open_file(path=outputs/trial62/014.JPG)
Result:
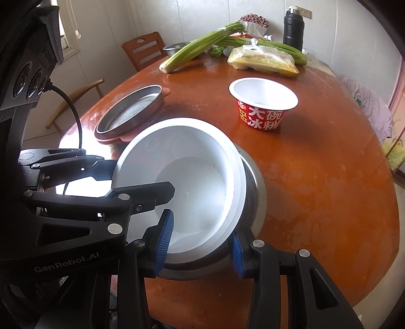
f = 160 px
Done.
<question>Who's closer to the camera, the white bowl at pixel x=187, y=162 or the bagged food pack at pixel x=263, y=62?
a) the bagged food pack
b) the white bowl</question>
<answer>b) the white bowl</answer>
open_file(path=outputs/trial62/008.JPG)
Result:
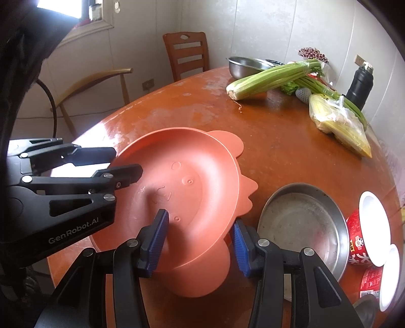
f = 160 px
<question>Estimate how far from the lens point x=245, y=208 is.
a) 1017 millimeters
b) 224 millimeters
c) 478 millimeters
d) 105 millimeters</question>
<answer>d) 105 millimeters</answer>
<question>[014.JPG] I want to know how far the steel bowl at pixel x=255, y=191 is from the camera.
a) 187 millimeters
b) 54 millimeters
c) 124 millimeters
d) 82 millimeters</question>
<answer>c) 124 millimeters</answer>
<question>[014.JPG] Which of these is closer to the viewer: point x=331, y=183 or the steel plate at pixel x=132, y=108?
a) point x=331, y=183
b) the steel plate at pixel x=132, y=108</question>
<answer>a) point x=331, y=183</answer>
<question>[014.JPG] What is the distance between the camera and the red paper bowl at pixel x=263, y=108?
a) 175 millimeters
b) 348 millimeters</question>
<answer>a) 175 millimeters</answer>
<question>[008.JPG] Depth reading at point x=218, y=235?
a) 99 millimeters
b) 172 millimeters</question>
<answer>a) 99 millimeters</answer>
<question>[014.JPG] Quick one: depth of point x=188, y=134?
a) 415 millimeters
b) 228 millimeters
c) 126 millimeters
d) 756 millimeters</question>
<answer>c) 126 millimeters</answer>
